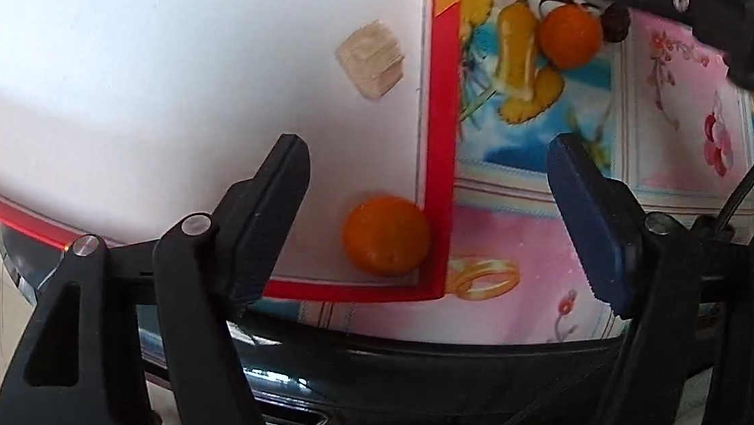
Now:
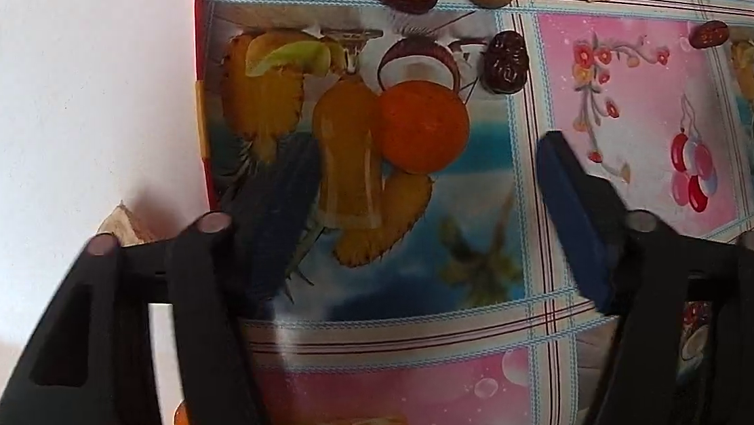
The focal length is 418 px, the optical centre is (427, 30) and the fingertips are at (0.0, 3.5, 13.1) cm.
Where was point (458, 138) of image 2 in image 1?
[596, 45]
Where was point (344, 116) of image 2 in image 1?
[518, 23]
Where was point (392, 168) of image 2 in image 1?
[546, 62]
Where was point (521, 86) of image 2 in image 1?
[622, 40]
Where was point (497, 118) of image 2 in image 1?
[604, 56]
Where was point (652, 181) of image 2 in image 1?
[692, 138]
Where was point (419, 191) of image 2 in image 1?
[557, 84]
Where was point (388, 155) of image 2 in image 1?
[548, 50]
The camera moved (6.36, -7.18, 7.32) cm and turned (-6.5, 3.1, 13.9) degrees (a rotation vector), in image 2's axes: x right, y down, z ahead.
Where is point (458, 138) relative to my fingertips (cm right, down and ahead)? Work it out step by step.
Match in image 1: (596, 45)
Lens distortion: small
Corrected for the turn = (596, 45) rotated by (6.5, -3.1, -13.9) degrees = (565, -40)
Parallax in y = -40 - 138 = -178 px
Pixels from centre = -40 - 30 = -70 px
Depth = (focal length × move down - pixels from centre × move ahead) / parallax = (418 × (-7.18) - (-70) × 7.32) / (-178) = (-3001.24 - (-512.4)) / (-178) = -2488.84 / (-178) = 14.0 cm
Right of the camera = (x - centre x) × depth / focal length = (458 - 427) × 14.0 / 418 = 1.0 cm
Down from the camera = (y - centre y) × depth / focal length = (138 - 30) × 14.0 / 418 = 3.6 cm
From the fingertips = (right, down, depth) - fingertips = (1.0, 3.6, 14.0) - (0.0, 3.5, 13.1) = (1.0, 0.1, 0.9) cm
Between the fingers? maybe
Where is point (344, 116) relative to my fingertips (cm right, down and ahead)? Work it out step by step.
Match in image 1: (518, 23)
Lens distortion: small
Corrected for the turn = (518, 23) rotated by (6.5, -3.1, -13.9) degrees = (486, -43)
Parallax in y = -43 - 116 = -159 px
Pixels from centre = -43 - 30 = -73 px
Depth = (focal length × move down - pixels from centre × move ahead) / parallax = (418 × (-7.18) - (-73) × 7.32) / (-159) = (-3001.24 - (-534.36)) / (-159) = -2466.88 / (-159) = 15.5 cm
Right of the camera ≈ -3.2 cm
Down from the camera ≈ 3.3 cm
From the fingertips = (right, down, depth) - fingertips = (-3.2, 3.3, 15.5) - (0.0, 3.5, 13.1) = (-3.2, -0.2, 2.4) cm
Between the fingers? no
